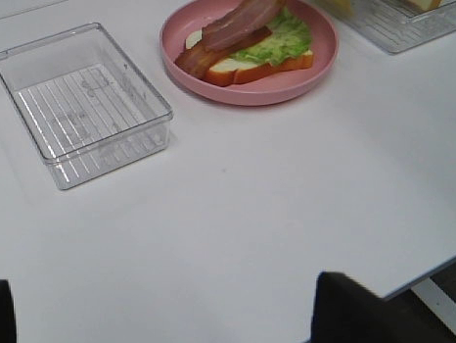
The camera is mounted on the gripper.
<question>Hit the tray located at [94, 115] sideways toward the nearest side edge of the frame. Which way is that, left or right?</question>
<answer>left</answer>
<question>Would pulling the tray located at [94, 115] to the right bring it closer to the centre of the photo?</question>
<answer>yes</answer>
